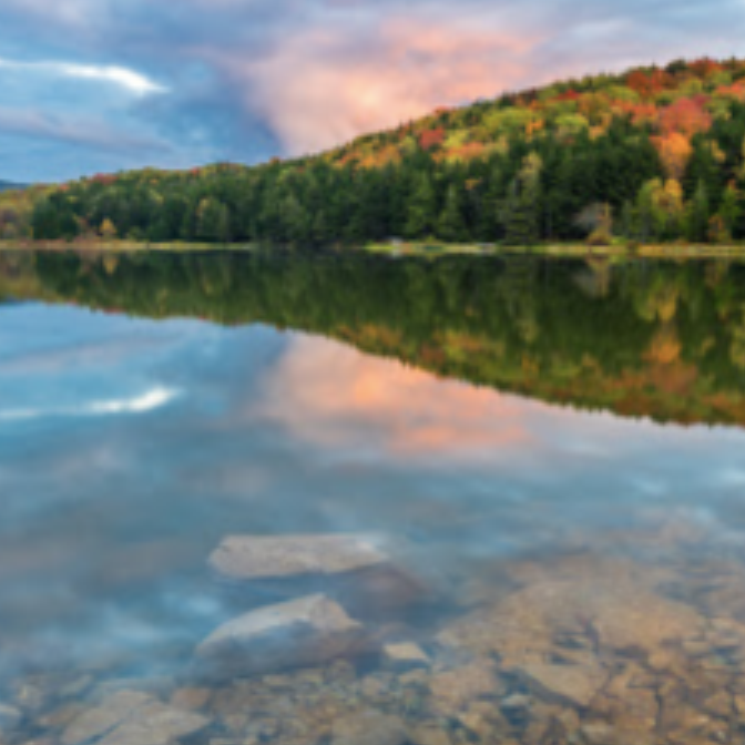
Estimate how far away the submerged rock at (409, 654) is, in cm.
509.4
